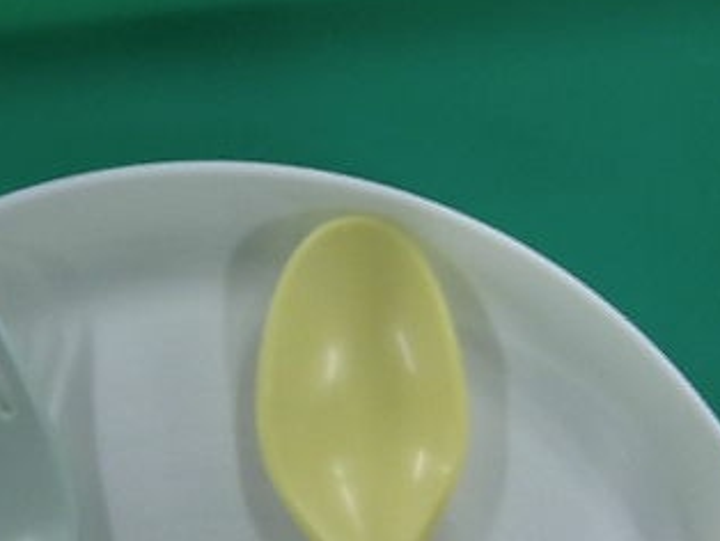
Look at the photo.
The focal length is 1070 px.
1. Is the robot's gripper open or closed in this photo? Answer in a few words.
No gripper clearly visible
2. So is the spot at pixel column 127, row 535 further from the camera than 24 centimetres, would you say? Write 1 for yes and 0 for no.
0
3. What's the depth to the spot at pixel column 274, row 388? I need it in centimeters.
16.7 centimetres.
4. For this image, determine the depth of the spot at pixel column 329, row 182. I need it in centimeters.
16.2 centimetres.
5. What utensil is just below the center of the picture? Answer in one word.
Spoon
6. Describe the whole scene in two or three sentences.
A white, round-edged plate sits against a green background, with a yellow spoon lying on it, its bowl pointing toward the top of the picture. Part of a pale greenish object is visible at the lower left edge, and the spoon has a few shiny highlights.
7. What depth does the camera see the plate at column 622, row 494 at? I need it in centimeters.
17.5 centimetres.
